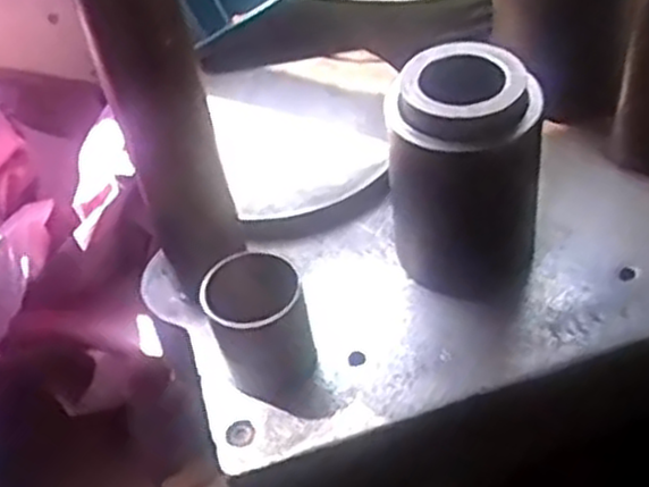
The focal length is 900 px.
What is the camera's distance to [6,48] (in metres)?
1.228

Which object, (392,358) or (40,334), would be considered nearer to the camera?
(392,358)

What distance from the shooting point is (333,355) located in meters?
0.681

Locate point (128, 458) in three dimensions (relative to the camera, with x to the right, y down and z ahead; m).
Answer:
(-0.247, 0.272, 1.157)

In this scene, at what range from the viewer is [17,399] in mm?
1081

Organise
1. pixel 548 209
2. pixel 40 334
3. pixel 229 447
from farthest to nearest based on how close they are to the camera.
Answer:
1. pixel 40 334
2. pixel 548 209
3. pixel 229 447

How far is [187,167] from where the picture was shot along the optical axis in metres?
0.677

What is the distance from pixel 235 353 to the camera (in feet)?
2.186

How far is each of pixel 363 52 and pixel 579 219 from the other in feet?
1.015

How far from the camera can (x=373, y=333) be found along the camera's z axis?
694 millimetres

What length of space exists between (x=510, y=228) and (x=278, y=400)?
214 mm

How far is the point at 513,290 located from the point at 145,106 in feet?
1.003

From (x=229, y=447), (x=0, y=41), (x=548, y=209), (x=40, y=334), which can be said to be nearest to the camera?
(x=229, y=447)

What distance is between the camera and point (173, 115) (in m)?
0.645

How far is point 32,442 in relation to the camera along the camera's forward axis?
1.115 m

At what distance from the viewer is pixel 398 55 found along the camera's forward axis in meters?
0.973

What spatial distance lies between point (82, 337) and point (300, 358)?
1.497 feet

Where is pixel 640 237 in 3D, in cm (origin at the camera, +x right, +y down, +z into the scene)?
(25.6, -0.5, 71.7)

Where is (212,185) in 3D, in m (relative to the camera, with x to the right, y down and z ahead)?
(-0.085, -0.044, 0.696)

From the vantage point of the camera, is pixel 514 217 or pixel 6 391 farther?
pixel 6 391

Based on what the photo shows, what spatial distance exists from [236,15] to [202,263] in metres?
0.307

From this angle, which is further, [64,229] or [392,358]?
[64,229]

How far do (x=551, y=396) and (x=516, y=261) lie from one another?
116 mm
